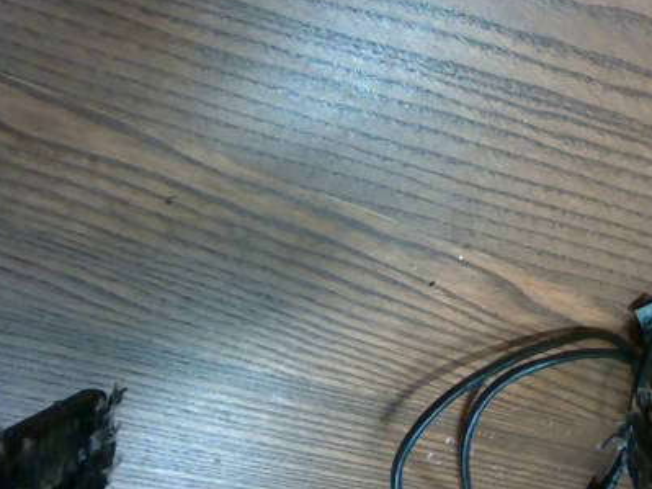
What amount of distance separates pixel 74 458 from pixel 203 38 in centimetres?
12.7

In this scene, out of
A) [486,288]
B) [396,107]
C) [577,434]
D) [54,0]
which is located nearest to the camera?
[54,0]

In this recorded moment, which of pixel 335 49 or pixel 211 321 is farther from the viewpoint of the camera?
pixel 211 321

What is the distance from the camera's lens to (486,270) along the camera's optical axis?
0.213 metres

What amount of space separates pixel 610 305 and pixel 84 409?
0.220m

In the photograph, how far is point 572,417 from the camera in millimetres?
248

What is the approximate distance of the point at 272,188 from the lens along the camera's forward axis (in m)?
0.187

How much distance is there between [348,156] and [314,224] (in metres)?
0.028

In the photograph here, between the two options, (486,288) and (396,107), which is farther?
(486,288)

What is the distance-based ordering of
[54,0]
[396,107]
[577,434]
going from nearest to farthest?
[54,0], [396,107], [577,434]

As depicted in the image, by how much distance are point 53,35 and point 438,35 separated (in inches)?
4.76

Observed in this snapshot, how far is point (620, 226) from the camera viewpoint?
21.9 cm

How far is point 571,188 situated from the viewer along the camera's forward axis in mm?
209

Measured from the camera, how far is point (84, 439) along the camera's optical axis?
0.297ft

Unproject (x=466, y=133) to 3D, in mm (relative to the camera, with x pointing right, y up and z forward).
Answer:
(53, 42, 194)

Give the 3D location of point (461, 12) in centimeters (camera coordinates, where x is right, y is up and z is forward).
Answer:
(4.7, 8.1, 18.0)

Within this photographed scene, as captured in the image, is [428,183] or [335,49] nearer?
[335,49]

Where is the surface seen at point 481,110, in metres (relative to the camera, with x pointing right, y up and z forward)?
(0.058, 0.050, 0.192)

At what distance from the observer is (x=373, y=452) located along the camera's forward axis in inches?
9.08

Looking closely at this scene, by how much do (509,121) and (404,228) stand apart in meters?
0.057

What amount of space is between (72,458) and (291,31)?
136mm

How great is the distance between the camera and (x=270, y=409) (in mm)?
215

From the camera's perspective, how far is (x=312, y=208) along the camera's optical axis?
192mm
